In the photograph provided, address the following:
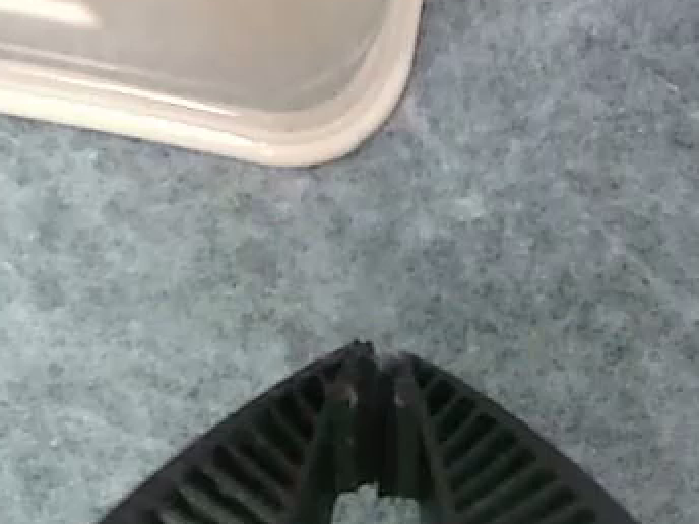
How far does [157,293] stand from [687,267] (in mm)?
83

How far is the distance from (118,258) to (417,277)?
46mm

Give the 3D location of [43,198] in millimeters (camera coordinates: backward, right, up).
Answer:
(-145, -46, 10)

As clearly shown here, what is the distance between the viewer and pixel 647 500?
140mm

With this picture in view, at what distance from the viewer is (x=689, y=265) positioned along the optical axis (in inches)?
5.60

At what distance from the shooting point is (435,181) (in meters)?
0.144

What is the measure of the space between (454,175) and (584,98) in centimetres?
2.4

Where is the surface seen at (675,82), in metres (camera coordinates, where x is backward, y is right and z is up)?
(-0.144, 0.052, 0.029)

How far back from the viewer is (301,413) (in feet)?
0.391

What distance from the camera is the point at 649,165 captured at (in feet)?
0.470

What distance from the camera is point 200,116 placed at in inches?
5.60

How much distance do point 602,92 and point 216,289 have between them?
6.8 cm

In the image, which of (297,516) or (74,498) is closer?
(297,516)

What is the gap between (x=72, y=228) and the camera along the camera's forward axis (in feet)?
0.474

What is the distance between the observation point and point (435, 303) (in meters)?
0.143

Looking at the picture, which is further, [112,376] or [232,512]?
[112,376]

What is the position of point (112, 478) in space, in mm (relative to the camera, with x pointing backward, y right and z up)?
(-143, -35, -32)

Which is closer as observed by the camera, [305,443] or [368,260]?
[305,443]

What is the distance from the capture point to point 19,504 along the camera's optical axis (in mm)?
143

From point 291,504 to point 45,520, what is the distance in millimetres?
57
